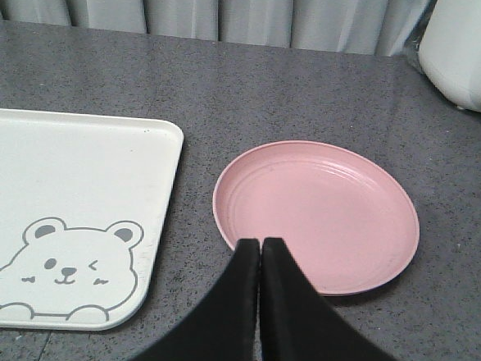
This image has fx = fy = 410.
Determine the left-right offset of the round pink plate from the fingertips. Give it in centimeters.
right 8.7
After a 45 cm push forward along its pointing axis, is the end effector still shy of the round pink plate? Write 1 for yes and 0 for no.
0
